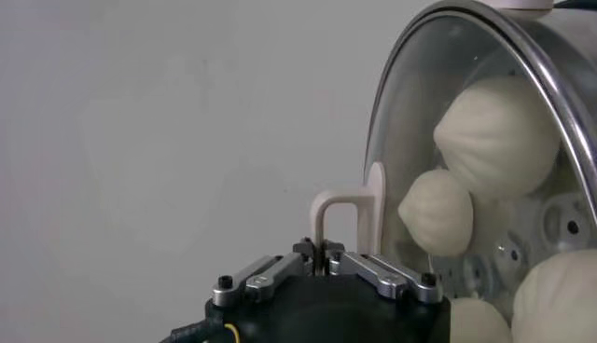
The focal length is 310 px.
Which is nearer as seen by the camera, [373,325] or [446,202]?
[373,325]

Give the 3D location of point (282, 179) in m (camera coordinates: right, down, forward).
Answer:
(-0.035, 0.009, 0.552)

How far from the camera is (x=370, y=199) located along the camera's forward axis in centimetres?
23.9

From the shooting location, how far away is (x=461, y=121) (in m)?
0.22

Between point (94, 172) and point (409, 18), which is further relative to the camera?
point (94, 172)

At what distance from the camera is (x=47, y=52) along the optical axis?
521 millimetres

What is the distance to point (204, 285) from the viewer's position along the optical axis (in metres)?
0.59

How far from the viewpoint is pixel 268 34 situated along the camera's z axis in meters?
0.51

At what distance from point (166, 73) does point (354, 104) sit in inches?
12.76

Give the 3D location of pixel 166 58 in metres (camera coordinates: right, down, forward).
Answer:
(-0.228, -0.196, 0.513)

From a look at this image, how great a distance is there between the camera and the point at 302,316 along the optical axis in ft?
0.46

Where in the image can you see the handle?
[350, 210]

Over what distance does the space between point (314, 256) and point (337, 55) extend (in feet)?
1.26

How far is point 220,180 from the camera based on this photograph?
0.55 m

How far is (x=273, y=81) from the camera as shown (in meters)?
0.52

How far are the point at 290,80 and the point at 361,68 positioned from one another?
12.1 centimetres

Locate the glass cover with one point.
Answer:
[410, 121]

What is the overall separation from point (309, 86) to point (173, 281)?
448 mm

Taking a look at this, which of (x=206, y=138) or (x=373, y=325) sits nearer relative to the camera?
(x=373, y=325)
